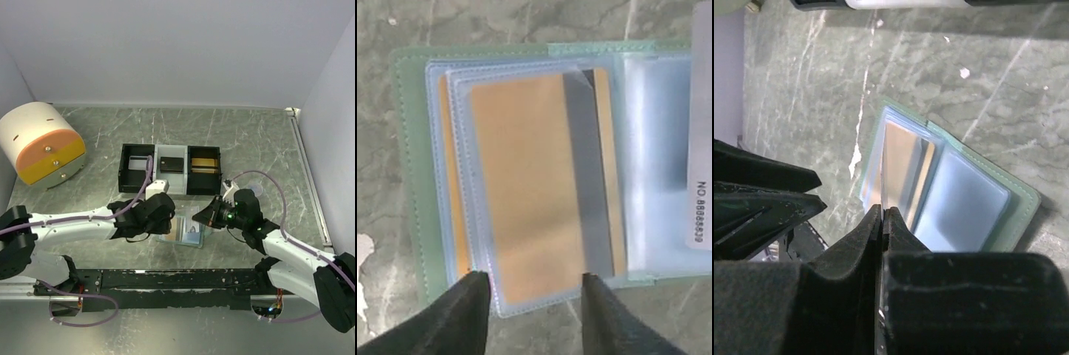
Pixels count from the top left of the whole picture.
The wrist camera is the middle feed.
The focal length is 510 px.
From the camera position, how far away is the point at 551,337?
223mm

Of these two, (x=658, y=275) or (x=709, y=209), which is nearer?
(x=709, y=209)

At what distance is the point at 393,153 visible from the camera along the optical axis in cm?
19.4

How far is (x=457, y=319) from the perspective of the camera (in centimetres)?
10.1

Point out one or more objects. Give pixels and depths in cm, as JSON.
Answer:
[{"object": "open sage-green bifold card holder", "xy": [656, 170], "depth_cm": 21.4}]

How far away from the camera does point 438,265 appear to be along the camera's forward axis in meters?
0.20

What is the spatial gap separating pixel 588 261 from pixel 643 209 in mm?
33

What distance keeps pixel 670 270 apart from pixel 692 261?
1.1 centimetres

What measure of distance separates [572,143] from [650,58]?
48 millimetres

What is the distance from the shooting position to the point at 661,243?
223 millimetres

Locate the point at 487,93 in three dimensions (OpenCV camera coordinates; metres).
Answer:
(-0.018, -0.031, 0.199)

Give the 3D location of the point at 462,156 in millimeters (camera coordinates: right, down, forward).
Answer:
(-27, -8, 200)

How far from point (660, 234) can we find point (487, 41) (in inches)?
4.21

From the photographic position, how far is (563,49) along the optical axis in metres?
0.20

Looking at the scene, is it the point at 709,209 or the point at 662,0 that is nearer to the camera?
the point at 709,209

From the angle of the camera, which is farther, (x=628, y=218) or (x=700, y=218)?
(x=628, y=218)

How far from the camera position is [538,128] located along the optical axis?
204mm

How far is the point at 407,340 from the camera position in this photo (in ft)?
0.29
